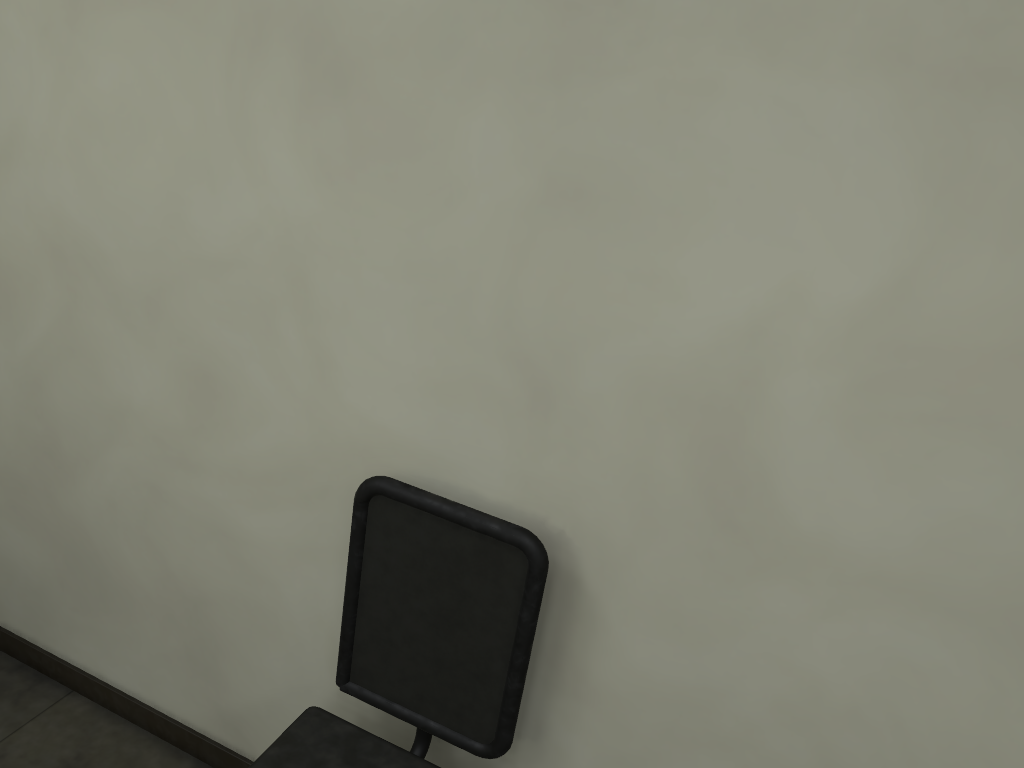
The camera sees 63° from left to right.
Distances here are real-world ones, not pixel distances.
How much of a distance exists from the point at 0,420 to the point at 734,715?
180.6 centimetres

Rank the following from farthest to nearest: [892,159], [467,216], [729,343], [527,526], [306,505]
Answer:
1. [306,505]
2. [527,526]
3. [467,216]
4. [729,343]
5. [892,159]

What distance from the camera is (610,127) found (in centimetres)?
125.8

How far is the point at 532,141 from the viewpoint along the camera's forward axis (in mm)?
1313

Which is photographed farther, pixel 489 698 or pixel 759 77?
pixel 489 698

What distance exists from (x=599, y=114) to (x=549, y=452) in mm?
563

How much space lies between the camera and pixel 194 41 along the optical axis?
1.51 m

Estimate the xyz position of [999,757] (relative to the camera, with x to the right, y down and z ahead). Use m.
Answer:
(0.748, 0.573, 1.293)

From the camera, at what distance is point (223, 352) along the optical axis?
1.70 meters

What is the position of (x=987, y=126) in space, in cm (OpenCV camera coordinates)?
(60.2, -32.6, 106.7)

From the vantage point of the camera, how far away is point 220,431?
1766mm

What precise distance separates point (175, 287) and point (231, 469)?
0.39 meters

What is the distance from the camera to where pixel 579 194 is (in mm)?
1307

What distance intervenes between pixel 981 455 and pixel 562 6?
87.8 centimetres

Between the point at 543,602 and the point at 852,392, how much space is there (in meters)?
0.67

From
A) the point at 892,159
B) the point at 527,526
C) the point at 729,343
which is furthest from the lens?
the point at 527,526

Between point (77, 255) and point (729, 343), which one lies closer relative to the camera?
point (729, 343)

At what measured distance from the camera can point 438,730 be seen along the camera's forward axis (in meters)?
1.61

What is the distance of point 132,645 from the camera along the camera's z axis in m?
2.10

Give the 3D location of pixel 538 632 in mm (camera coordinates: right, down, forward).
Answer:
(50, 466, 1581)

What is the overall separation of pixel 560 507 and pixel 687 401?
309 millimetres

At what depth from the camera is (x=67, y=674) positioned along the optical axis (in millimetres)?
2234

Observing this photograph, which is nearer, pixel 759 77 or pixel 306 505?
pixel 759 77
